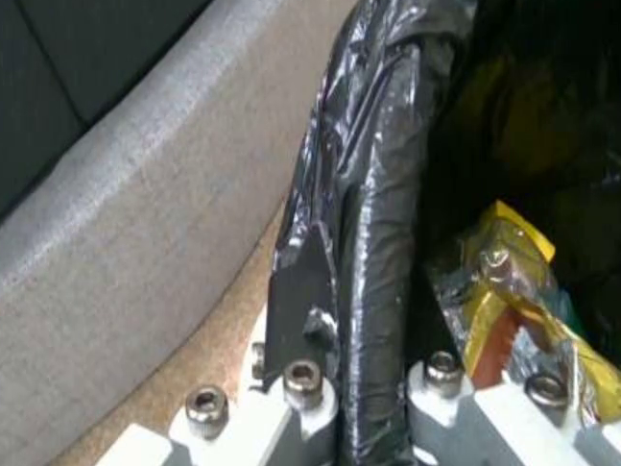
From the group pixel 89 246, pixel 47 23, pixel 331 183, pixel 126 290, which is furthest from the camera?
pixel 126 290

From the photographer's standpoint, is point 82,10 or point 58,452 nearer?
point 82,10

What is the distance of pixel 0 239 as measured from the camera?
0.288 metres

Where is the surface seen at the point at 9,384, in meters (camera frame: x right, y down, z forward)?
(-0.220, 0.083, 0.317)

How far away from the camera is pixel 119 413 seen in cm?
40.7

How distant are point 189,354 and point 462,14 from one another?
37.0 cm

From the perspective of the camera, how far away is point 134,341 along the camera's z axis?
389 millimetres

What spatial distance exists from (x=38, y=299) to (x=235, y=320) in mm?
185

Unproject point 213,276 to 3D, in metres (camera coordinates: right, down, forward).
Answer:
(-0.093, 0.031, 0.437)

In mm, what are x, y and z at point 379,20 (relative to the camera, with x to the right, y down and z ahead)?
(18, -41, 123)

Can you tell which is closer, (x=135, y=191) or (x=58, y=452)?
(x=135, y=191)

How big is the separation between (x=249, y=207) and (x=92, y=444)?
0.217 m

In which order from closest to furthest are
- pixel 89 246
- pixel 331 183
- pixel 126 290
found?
pixel 331 183 < pixel 89 246 < pixel 126 290

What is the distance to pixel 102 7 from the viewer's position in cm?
30.1

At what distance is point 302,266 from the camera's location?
0.123 meters

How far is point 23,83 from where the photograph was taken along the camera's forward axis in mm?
275

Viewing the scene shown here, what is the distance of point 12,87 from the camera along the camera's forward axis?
270 mm

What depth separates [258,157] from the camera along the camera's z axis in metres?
0.435

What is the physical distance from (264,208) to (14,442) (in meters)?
0.271

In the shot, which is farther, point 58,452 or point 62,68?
point 58,452

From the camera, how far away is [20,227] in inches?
11.52

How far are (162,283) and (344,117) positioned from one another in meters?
0.298

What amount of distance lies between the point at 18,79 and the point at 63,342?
0.147 meters
